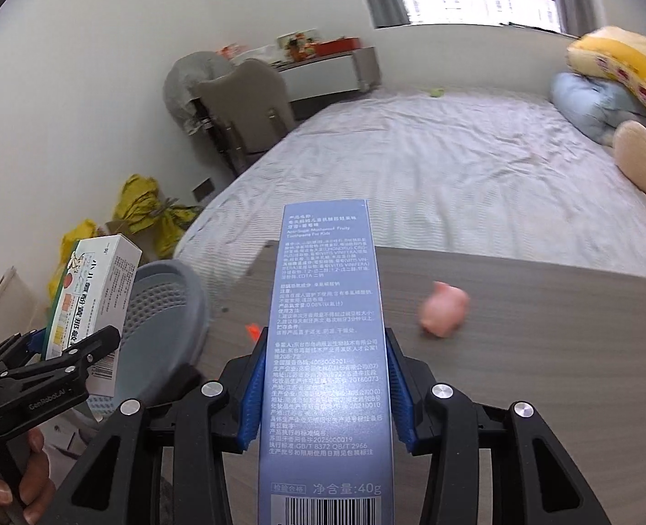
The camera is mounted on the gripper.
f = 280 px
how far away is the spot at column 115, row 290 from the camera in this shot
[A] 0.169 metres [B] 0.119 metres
[A] 0.169 metres
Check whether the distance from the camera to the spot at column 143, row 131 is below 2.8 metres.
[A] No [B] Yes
[B] Yes
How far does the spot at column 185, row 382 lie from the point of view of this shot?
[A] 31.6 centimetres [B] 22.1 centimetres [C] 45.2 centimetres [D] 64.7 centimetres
[B] 22.1 centimetres
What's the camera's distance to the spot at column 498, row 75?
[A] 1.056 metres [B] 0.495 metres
[A] 1.056 metres
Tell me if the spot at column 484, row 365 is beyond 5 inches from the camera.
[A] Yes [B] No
[A] Yes
